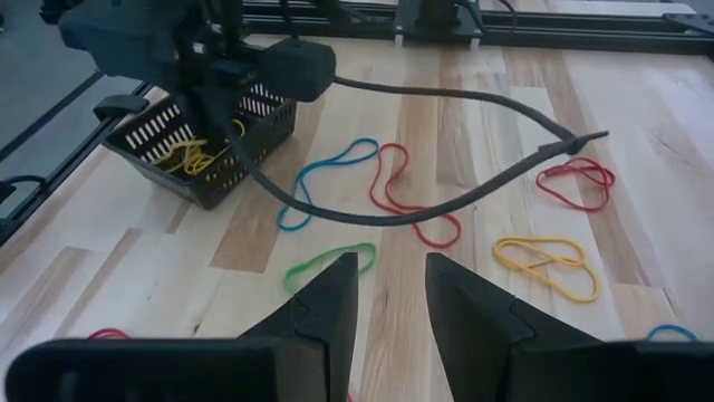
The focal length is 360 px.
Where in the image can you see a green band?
[330, 252]

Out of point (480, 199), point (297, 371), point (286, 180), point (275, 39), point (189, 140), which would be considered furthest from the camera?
point (275, 39)

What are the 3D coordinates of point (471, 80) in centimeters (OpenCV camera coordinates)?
(14.2, -15.6, 45.8)

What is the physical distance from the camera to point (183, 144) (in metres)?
0.37

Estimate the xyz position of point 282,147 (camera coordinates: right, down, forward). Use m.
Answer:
(-0.080, -0.058, 0.380)

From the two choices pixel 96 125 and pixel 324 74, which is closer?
pixel 324 74

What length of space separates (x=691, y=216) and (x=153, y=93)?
0.59 metres

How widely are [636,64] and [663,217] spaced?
28.1 cm

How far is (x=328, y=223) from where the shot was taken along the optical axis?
31.3cm

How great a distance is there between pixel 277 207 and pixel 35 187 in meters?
0.24

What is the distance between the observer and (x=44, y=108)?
180.7 centimetres

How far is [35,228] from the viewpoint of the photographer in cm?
31.5

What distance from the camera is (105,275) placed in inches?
11.16

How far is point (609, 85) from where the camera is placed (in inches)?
17.59

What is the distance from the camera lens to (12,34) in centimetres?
235.2

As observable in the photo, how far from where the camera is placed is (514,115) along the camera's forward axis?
40.9cm

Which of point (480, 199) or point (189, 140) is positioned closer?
point (480, 199)

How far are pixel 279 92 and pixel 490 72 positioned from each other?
33.7cm
